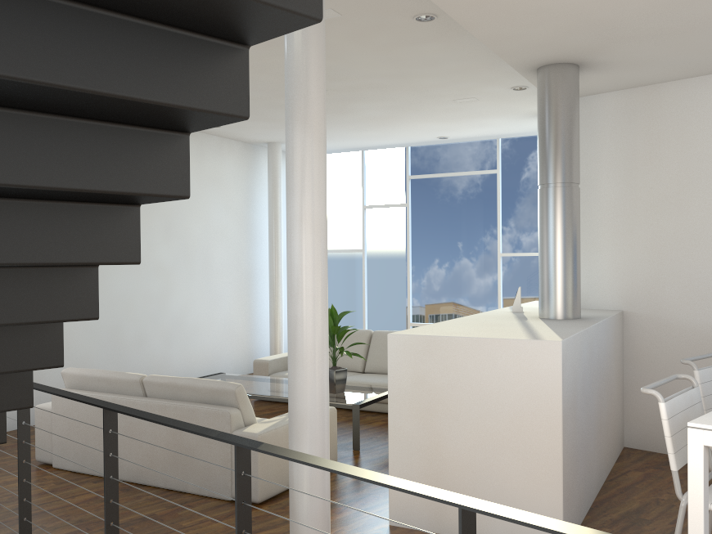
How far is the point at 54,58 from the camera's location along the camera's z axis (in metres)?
1.34

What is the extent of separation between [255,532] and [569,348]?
1.54m

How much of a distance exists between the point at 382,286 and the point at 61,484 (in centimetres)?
478

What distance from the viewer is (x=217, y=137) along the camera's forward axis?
710 cm

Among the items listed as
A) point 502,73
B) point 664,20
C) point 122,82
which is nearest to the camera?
point 122,82

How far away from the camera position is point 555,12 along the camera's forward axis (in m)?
3.06

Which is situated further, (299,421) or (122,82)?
(299,421)

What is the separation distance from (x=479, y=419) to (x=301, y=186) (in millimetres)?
1238

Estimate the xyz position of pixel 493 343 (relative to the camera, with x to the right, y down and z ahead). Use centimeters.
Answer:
(56, 31, 297)

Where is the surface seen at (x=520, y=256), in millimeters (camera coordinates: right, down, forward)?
(1667, -108, 7400)

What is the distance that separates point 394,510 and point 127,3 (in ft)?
8.10

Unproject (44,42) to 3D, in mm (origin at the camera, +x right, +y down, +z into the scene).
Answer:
(-571, -413, 1323)

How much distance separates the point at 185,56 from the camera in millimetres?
1542

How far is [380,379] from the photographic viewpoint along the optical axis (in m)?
5.64

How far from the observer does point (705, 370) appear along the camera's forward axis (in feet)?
9.37

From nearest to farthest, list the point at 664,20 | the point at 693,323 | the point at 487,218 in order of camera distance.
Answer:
the point at 664,20, the point at 693,323, the point at 487,218

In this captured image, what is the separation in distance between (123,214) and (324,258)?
0.82m

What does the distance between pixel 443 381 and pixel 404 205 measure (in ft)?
16.4

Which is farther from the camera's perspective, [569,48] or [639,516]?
[569,48]

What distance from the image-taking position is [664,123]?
4.31 metres

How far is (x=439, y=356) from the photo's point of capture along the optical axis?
308 cm

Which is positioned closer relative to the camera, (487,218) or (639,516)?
(639,516)

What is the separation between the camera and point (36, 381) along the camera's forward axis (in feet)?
17.2
